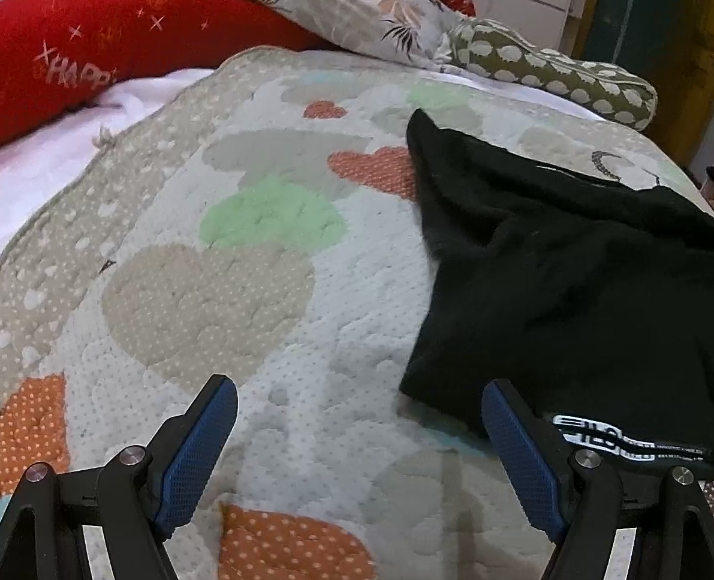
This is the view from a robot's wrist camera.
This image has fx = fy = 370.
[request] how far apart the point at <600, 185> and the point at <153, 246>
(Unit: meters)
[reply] My estimate is 0.374 meters.
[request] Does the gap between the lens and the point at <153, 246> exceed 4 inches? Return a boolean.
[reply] True
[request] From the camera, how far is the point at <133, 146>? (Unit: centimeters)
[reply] Somewhere near 28.8 centimeters.
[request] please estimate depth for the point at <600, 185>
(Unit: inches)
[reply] I'd say 11.1 inches.
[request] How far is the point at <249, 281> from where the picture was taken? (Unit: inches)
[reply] The depth is 8.0 inches.
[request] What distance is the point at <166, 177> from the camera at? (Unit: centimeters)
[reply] It's 26.8 centimeters away.
